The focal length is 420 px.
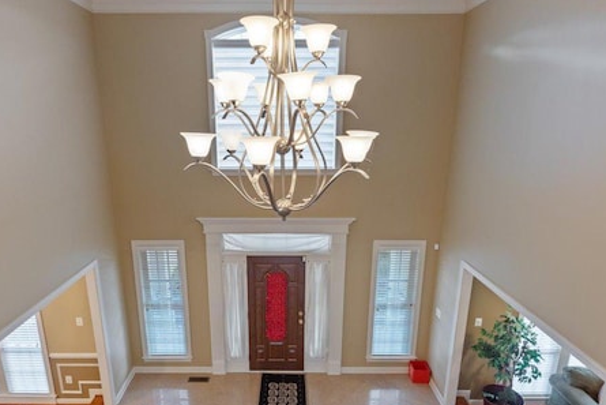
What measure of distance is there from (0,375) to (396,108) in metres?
6.42

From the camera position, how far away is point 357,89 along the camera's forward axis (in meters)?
5.08

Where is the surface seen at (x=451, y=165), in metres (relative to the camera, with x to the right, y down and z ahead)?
(1.82, -0.44, 5.31)

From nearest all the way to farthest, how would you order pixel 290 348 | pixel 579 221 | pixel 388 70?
1. pixel 579 221
2. pixel 388 70
3. pixel 290 348

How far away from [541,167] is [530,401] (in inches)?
171

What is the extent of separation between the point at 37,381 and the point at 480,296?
613cm

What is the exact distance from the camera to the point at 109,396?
201 inches

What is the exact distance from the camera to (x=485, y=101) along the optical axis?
4.44 m

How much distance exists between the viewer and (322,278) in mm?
5726

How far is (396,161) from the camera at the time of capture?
5345mm

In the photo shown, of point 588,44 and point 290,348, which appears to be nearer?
point 588,44

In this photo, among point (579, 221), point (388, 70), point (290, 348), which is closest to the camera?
point (579, 221)

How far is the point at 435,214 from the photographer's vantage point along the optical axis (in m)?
5.59

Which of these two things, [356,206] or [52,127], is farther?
[356,206]

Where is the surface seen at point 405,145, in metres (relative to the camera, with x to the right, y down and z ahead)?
(1.25, -0.70, 5.30)

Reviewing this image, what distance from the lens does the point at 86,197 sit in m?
4.49

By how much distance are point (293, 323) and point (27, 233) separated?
364 cm

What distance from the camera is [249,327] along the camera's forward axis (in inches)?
230

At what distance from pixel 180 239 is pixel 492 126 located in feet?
12.7

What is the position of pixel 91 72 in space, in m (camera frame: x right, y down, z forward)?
(-2.41, -1.47, 4.69)

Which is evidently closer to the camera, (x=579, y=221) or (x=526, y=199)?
(x=579, y=221)

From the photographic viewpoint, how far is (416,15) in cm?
494

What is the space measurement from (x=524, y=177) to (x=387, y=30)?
7.77 feet
